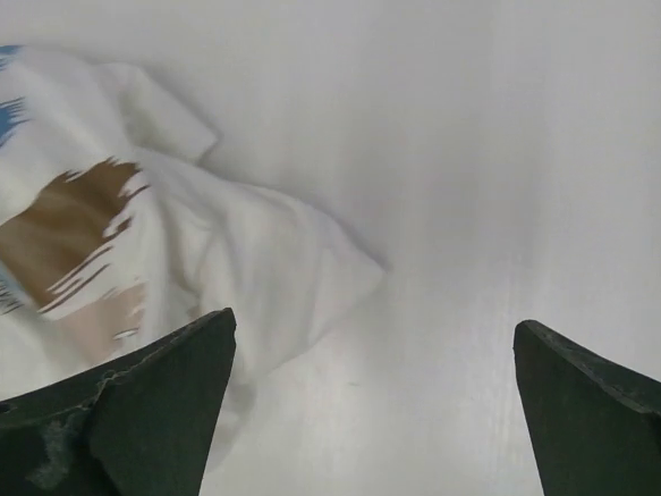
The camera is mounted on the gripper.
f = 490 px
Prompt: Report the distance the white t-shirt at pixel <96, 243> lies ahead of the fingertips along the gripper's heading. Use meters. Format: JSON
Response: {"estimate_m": 0.076}

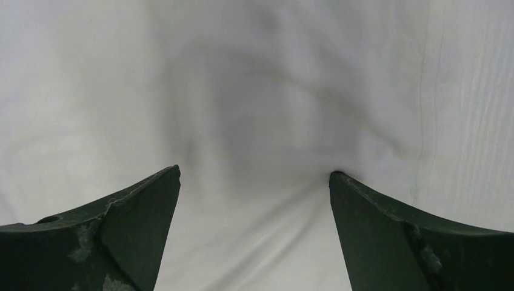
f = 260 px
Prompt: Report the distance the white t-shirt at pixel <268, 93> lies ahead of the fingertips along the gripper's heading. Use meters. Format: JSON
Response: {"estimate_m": 0.028}

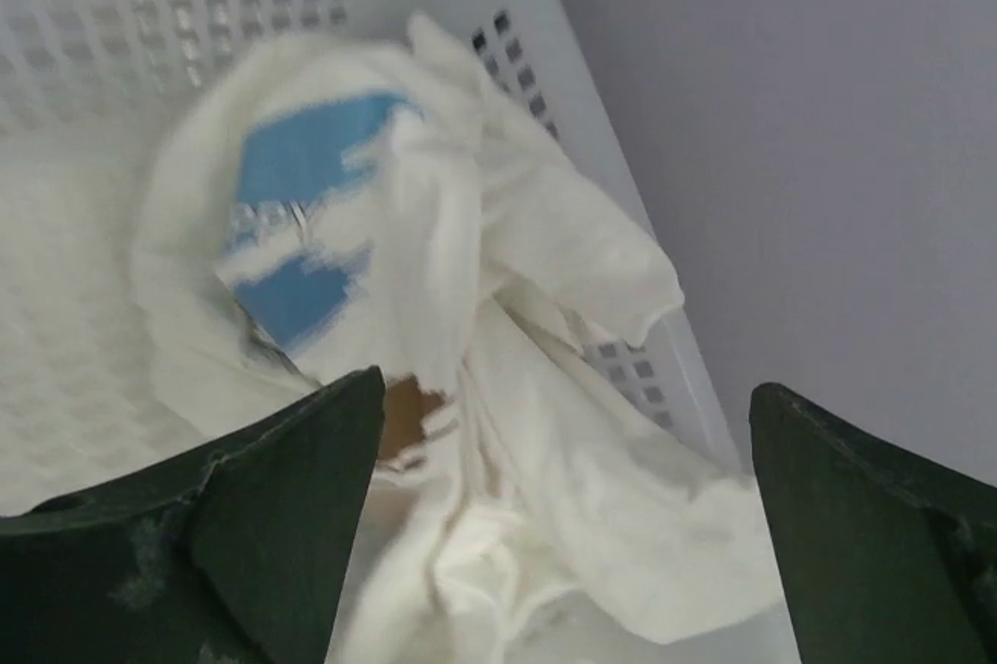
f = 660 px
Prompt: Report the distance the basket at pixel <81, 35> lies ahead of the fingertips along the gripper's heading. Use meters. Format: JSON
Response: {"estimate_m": 0.102}

